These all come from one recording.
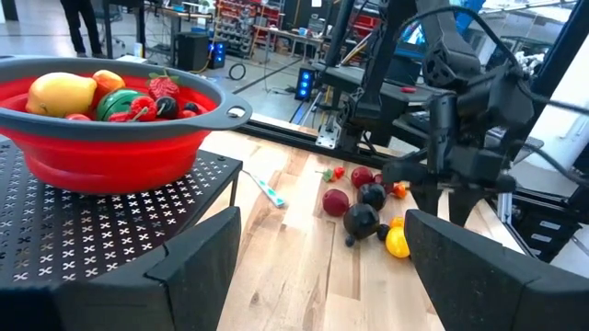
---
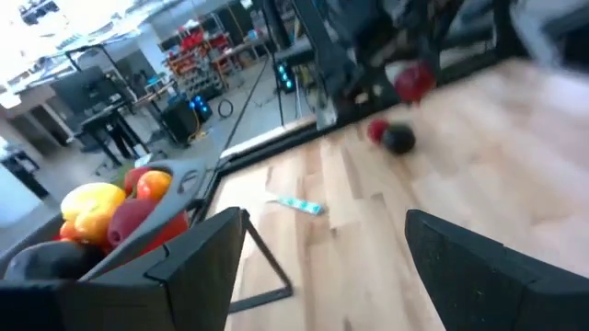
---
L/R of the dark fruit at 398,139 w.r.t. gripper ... right
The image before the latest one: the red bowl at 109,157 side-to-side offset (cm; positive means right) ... -14.0
